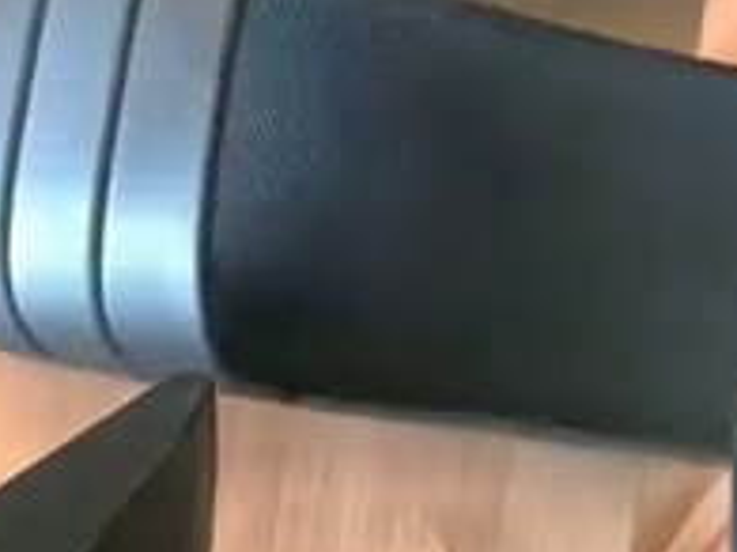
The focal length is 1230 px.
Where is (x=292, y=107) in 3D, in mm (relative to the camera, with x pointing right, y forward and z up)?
(-14, 232, 32)

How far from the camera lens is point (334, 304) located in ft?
0.760

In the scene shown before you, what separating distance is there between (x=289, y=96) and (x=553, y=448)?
0.095 meters

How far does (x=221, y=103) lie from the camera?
22.9cm

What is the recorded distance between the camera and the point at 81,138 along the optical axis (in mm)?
236

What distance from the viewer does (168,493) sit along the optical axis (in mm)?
88

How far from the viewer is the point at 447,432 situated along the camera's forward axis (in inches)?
10.53

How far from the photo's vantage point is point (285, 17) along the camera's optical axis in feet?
0.764

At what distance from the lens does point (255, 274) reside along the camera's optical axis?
9.13 inches

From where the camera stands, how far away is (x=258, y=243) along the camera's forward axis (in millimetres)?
232

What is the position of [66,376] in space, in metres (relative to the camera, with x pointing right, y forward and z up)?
(-0.069, 0.281, -0.023)

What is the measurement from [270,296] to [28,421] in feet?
0.265

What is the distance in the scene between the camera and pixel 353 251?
231mm

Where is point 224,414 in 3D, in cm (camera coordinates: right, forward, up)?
(-3.2, 27.6, -3.1)
